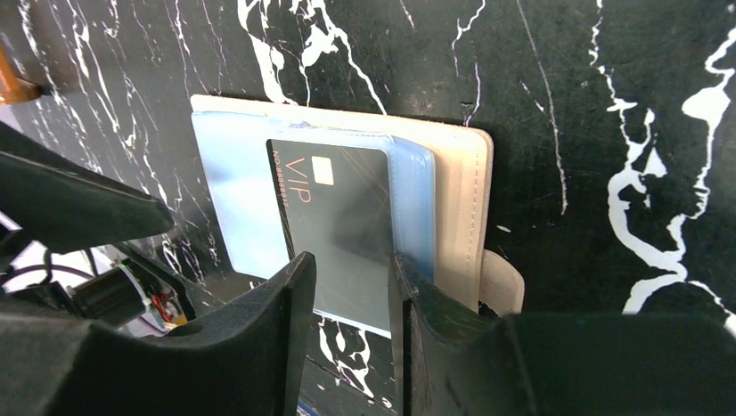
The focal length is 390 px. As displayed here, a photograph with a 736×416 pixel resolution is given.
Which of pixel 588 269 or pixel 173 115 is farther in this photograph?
pixel 173 115

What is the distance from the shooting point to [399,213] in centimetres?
13.3

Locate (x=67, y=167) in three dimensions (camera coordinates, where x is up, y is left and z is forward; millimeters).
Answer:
(17, 122, 156)

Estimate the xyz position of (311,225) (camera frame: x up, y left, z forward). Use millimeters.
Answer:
(-8, 24, 166)

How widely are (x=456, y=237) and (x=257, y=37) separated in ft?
0.366

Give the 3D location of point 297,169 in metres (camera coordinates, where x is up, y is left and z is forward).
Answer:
(0.015, 0.028, 0.155)

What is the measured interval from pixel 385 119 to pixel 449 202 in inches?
1.40

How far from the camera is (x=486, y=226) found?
0.125 metres

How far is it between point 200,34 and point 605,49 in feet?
0.547

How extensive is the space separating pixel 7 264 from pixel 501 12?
23.1 centimetres

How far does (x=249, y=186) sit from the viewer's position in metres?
0.184

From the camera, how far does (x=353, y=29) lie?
0.414ft

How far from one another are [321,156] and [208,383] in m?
0.101

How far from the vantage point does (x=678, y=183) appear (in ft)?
0.287

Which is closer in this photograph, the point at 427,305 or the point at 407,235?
the point at 427,305

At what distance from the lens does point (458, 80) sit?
0.111 m

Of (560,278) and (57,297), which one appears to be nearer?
(560,278)

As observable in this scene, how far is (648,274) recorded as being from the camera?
100mm

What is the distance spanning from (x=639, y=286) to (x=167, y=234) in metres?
0.334

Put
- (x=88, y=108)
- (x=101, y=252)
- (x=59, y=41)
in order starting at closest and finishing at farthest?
(x=59, y=41), (x=88, y=108), (x=101, y=252)

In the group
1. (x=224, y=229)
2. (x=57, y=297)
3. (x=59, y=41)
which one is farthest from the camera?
(x=57, y=297)

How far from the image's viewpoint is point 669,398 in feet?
0.097

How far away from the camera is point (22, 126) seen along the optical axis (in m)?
0.521
